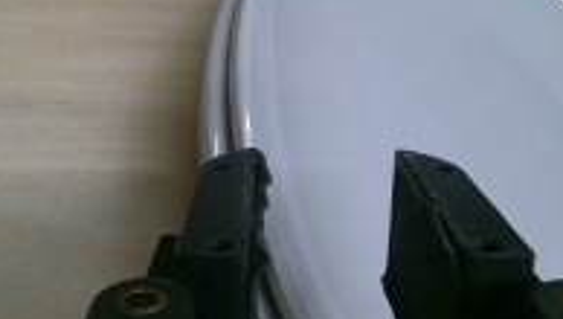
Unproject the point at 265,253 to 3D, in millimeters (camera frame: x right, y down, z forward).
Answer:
(-2, 14, 94)

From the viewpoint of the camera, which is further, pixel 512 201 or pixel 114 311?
pixel 512 201

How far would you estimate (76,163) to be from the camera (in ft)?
0.417

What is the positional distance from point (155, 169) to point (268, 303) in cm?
5.2

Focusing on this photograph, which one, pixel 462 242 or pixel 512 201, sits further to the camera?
pixel 512 201

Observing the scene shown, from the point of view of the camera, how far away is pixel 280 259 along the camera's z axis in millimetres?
98

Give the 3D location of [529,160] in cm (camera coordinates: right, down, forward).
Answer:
(8.1, 0.1, 20.7)

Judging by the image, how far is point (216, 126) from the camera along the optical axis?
0.362 feet

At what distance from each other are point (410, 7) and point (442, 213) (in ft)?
0.435

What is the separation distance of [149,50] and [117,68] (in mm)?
11

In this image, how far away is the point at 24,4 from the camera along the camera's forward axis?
0.135 metres

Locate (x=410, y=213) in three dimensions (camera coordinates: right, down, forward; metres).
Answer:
(0.018, 0.008, 0.089)

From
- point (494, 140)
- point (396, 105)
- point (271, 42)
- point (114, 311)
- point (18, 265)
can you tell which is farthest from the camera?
point (494, 140)

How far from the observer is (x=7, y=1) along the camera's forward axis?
0.436ft

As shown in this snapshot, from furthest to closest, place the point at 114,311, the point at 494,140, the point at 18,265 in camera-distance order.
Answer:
the point at 494,140 → the point at 18,265 → the point at 114,311

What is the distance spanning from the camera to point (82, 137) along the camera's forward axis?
0.428 feet

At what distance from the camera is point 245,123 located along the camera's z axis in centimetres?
10.8

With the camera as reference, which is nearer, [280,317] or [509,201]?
[280,317]

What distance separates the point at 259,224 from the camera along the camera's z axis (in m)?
0.093

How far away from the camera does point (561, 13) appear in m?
0.235

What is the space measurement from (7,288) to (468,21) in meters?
0.171

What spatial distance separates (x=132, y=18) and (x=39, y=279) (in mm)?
68

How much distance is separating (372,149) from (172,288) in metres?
0.107
